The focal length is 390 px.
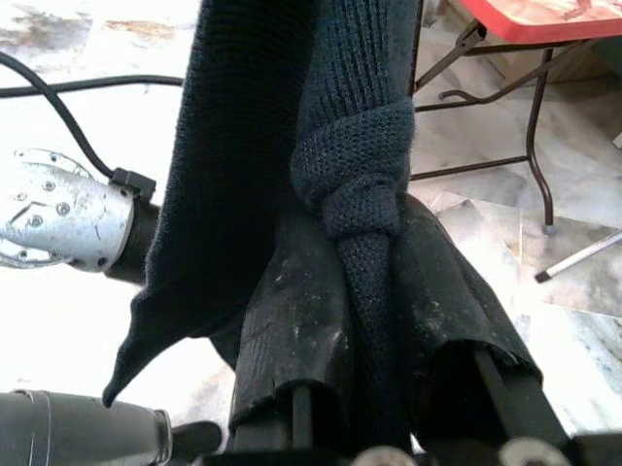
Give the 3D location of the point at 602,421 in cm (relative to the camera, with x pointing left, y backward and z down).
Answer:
(-60.4, -81.3, 40.2)

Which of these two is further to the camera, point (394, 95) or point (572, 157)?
point (572, 157)

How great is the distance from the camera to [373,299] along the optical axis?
0.203ft

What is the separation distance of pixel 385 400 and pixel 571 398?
1.003 meters

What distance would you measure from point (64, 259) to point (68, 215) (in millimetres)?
30

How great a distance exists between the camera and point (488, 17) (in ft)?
1.365

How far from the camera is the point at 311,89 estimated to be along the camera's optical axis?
71 mm

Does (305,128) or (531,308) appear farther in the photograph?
(531,308)

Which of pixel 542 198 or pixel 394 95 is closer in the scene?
pixel 394 95

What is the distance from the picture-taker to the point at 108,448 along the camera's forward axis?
34.6 cm

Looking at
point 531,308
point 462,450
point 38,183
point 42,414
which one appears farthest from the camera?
point 531,308

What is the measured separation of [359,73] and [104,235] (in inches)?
8.49

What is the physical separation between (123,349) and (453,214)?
1.026 m

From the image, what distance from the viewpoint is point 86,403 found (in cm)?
34.1

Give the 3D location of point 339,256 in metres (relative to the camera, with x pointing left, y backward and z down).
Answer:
(-0.005, -0.066, 0.005)

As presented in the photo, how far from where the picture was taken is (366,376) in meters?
0.060

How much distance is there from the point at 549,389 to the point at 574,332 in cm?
16.4

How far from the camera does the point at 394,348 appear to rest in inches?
2.38

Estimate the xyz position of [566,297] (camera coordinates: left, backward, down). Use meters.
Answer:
(-0.625, -0.957, 0.169)

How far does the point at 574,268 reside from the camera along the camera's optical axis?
1.001m

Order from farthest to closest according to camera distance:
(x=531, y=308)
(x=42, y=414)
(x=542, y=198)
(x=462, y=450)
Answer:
(x=542, y=198), (x=531, y=308), (x=42, y=414), (x=462, y=450)

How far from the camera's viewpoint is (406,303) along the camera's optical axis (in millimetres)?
58
